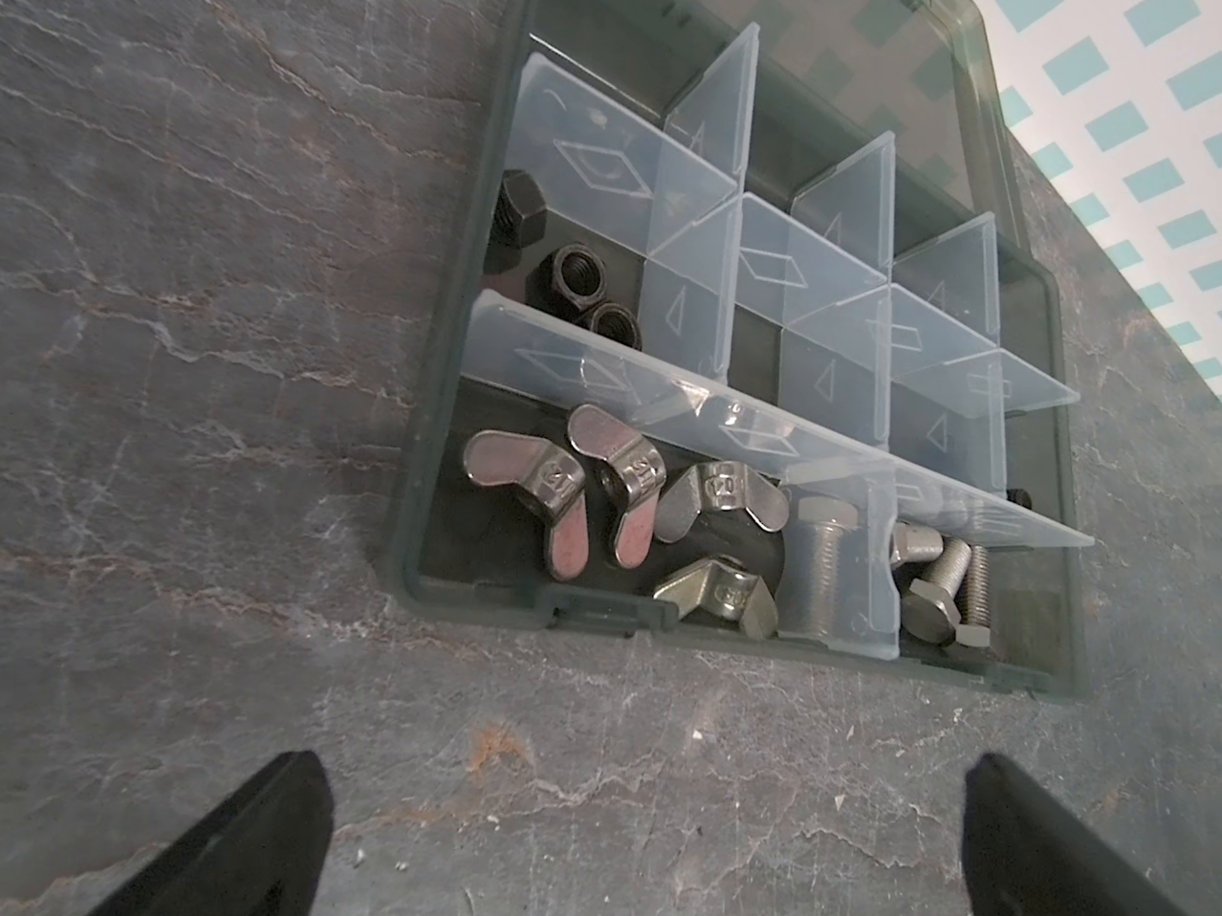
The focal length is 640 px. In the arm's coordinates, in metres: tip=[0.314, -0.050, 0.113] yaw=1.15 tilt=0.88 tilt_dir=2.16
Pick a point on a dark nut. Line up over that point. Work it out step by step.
Dark nut: pixel (571, 276)
Where the gripper would land: (423, 704)
Error right in the image: about 0.036 m
Error up in the image: about 0.126 m
Image right, in the arm's axes = (cos(yaw), sin(yaw)) = (cos(1.15), sin(1.15)) = (0.408, 0.913)
Image up, in the arm's axes = (-sin(yaw), cos(yaw)) = (-0.913, 0.408)
Move = error right * image right + error up * image up = 0.036 * (0.408, 0.913) + 0.126 * (-0.913, 0.408) = (-0.100, 0.084) m
Goal = tip + move = (0.314, -0.050) + (-0.100, 0.084) = (0.214, 0.034) m
Length of the move = sqrt((-0.100)^2 + 0.084^2) = 0.131 m
Lined up before the move (within 0.02 m)? 0.131 >= 0.02, so no
